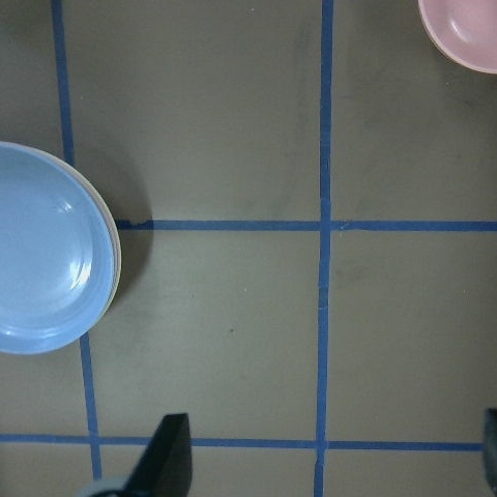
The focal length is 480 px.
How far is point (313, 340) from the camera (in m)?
0.489
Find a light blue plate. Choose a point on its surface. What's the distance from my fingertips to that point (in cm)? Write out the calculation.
Where the fingertips would meet: pixel (334, 425), depth ≈ 16.0 cm
Light blue plate: pixel (39, 247), depth ≈ 46.9 cm
Ahead = object depth − fingertip depth = 46.9 − 16.0 = 30.9 cm
Right of the fingertips ≈ -26.9 cm
Down from the fingertips ≈ -5.7 cm
Total distance = √(ahead² + right² + down²) = √(30.9² + (-26.9)² + (-5.7)²) = 41.4 cm
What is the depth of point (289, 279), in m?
0.477
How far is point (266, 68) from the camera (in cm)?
43.9
